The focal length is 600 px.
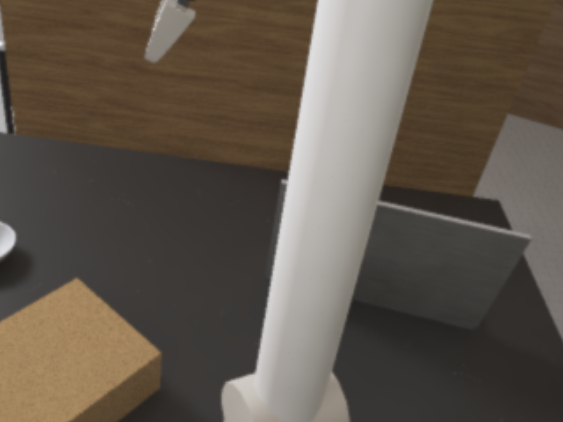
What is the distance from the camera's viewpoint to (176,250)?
3.511 ft

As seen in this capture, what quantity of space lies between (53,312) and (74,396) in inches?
5.62

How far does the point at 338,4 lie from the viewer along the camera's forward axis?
1.392 feet

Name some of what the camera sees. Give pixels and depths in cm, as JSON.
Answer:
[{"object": "box", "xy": [50, 380], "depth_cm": 73.3}]

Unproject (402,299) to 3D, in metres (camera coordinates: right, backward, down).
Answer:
(0.195, -1.019, 0.144)

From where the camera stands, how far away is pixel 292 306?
1.926ft

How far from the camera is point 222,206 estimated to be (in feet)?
3.908

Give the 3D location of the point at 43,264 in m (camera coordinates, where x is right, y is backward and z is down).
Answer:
(-0.405, -0.989, 0.092)

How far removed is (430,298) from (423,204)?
0.341 m

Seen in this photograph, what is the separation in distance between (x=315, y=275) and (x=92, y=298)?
1.399 feet

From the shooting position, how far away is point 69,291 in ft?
2.794

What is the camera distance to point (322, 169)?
49.5cm

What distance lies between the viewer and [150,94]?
138.0 cm

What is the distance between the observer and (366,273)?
992 millimetres
